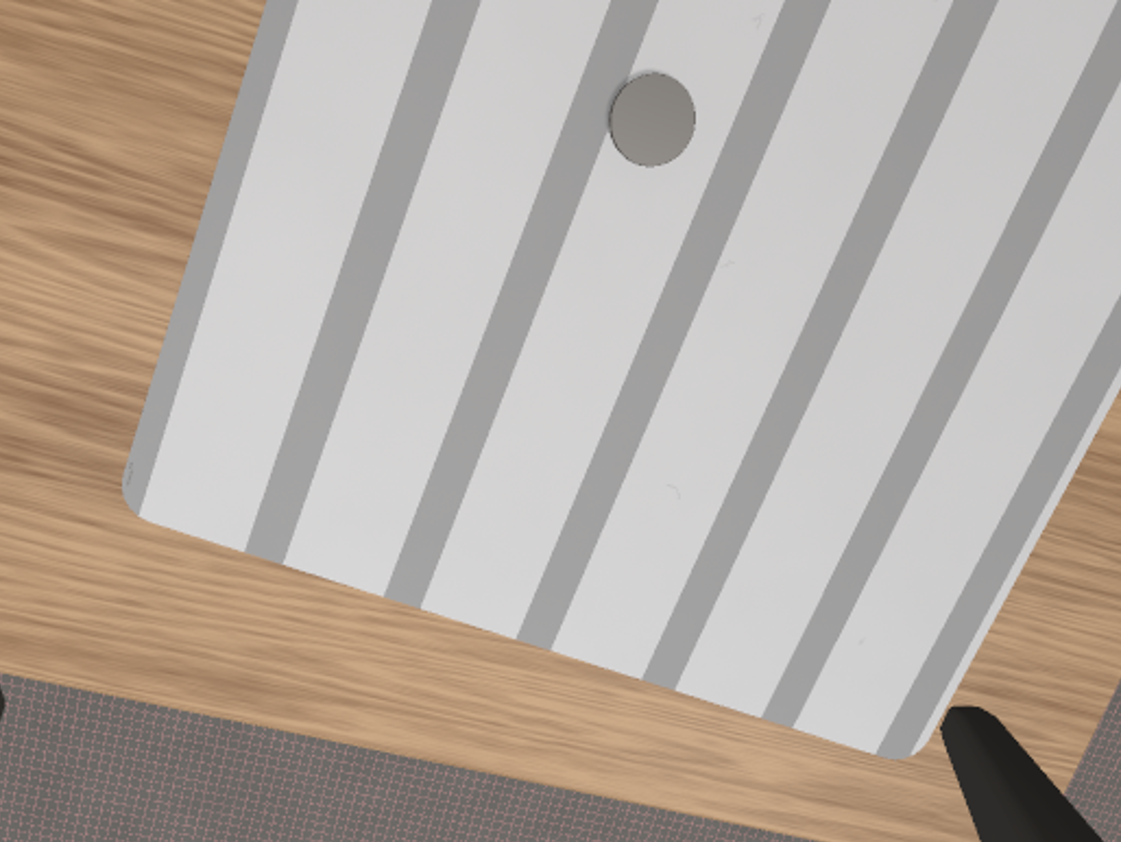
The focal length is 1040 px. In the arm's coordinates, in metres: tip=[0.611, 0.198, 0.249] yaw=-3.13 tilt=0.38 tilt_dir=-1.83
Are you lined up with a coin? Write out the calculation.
Coin: pixel (653, 121)
Spot straight below the gripper: (405, 395)
Offset right in the picture: about 0.065 m
Offset up in the picture: about 0.074 m
Picture right, in the arm's axes = (cos(yaw), sin(yaw)) = (cos(-3.13), sin(-3.13)) = (-1.000, -0.012)
Picture up, in the arm's axes = (-sin(yaw), cos(yaw)) = (0.012, -1.000)
Move = offset right * picture right + offset up * picture up = 0.065 * (-1.000, -0.012) + 0.074 * (0.012, -1.000) = (-0.064, -0.075) m
New position = tip + move = (0.611, 0.198) + (-0.064, -0.075) = (0.547, 0.123) m
Distance to move = sqrt((-0.064)^2 + (-0.075)^2) = 0.099 m
Lined up (within 0.02 m)? 0.099 >= 0.02, so no
